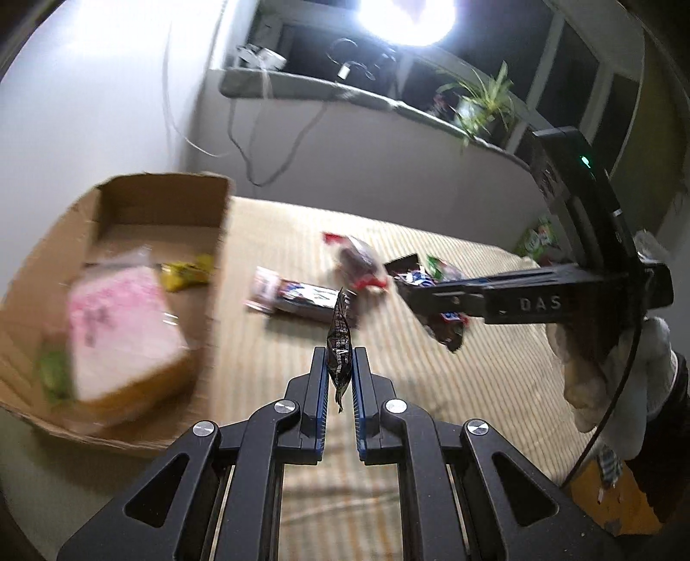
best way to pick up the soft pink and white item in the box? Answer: Grip it lightly from the sides so it doesn't get squashed.
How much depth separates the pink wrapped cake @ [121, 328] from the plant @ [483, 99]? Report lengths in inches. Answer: 16.7 in
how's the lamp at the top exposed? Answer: Overexposed, blown out to white
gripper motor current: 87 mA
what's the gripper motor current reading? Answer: The gripper motor current reads 87 mA.
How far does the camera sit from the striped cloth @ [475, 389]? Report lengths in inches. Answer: 8.1 in
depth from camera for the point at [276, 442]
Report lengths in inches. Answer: 2.5 in
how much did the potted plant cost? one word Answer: Unknown
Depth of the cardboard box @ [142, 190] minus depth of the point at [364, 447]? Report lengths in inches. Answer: 5.9 in
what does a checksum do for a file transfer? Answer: It lets you check whether the data got corrupted along the way.
